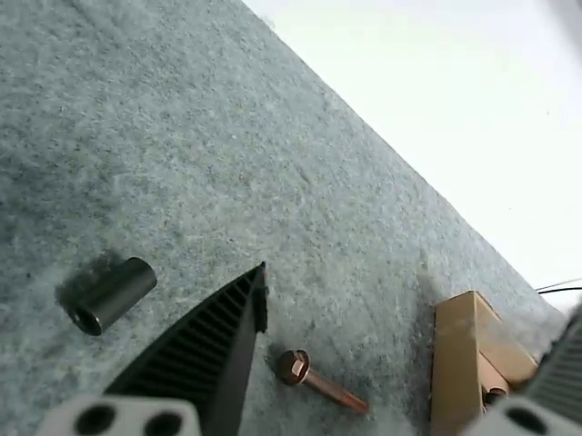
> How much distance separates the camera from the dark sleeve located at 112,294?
roughly 6.5 inches
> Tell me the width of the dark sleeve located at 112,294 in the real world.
roughly 0.7 inches
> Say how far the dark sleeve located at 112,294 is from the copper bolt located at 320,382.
roughly 4.9 inches
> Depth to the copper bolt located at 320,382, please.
roughly 9.1 inches
